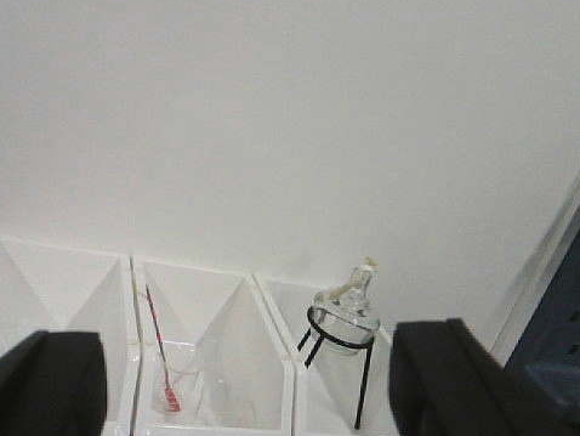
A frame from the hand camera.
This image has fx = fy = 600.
Question: dist the point at (152, 426) to the point at (279, 156) in cm? Digits only.
Answer: 33.4

Question: Identify whichever of the point at (272, 276) and the point at (73, 209) lies farther from the camera.
Answer: point at (272, 276)

Question: If I'm looking through this camera, how far away is the point at (544, 68) in cm? Digits only.
Answer: 76.7

Question: Which of the two, the point at (91, 357) or the point at (194, 69), is further from the camera?
Answer: point at (194, 69)

Question: Does the camera see the point at (152, 426) at a greater distance than the point at (279, 156)? True or false?
Answer: False.

